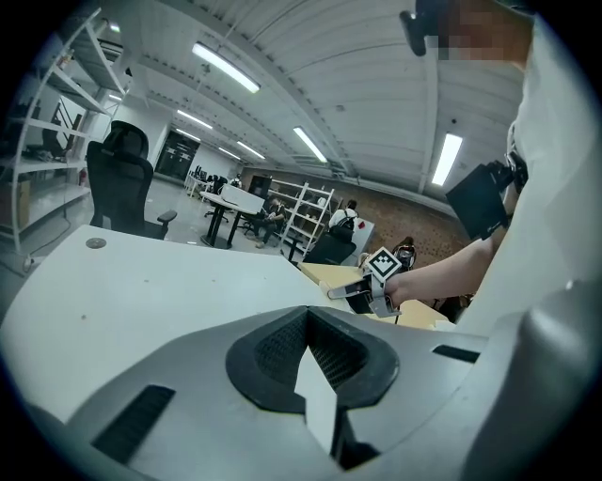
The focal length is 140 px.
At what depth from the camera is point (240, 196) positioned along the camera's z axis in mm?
2053

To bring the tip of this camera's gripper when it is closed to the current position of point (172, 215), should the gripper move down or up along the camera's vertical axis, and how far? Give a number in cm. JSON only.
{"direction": "up", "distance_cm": 22.7}

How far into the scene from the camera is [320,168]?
416.6 cm

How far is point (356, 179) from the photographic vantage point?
3.591m

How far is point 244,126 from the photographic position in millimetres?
3424

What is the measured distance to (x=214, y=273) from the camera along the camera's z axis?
13.57 inches

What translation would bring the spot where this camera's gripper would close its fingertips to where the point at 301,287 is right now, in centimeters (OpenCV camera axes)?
(-2.0, 12.4, 39.4)

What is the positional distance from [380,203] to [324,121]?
7.981 feet

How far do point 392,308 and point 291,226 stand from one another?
13.093 feet

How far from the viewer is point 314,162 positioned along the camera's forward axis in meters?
4.011

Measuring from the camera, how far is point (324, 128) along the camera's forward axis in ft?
7.862

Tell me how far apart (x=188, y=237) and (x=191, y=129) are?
5.267 meters

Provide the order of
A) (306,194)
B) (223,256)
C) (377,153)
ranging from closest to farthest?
1. (223,256)
2. (377,153)
3. (306,194)

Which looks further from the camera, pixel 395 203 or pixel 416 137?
pixel 395 203

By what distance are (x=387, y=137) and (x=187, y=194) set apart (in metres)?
6.577

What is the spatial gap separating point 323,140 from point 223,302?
12.224 feet

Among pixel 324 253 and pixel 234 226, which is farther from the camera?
pixel 234 226

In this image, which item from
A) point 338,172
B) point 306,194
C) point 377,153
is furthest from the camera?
point 306,194

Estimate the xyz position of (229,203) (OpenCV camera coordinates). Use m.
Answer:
(-1.136, -0.531, 1.957)

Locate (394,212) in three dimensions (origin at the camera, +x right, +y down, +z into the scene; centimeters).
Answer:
(229.8, -66.6, 327.3)

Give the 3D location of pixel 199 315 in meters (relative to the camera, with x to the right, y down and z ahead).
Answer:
(-0.192, 0.141, 0.208)

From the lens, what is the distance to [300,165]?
14.823 feet

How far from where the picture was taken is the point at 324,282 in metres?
0.383

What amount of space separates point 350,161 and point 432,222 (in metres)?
2.560

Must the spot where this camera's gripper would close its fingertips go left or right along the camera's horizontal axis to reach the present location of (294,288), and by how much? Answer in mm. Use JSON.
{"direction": "left", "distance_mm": 42}

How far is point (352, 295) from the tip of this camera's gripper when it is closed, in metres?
0.257
